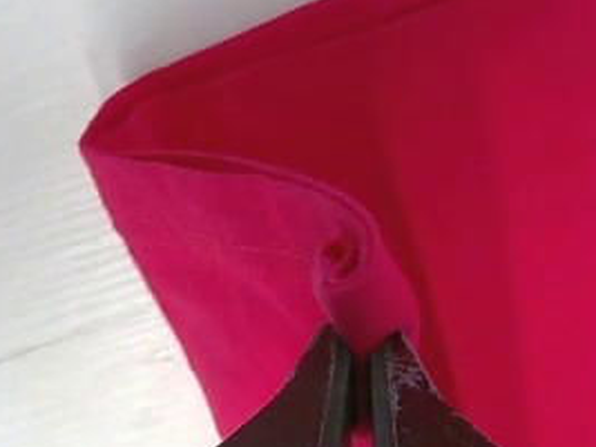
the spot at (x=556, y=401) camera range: 0.23 metres
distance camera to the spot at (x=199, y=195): 0.20 metres
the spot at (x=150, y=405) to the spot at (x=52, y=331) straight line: 0.03 metres
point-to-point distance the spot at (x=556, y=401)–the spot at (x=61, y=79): 0.15 metres
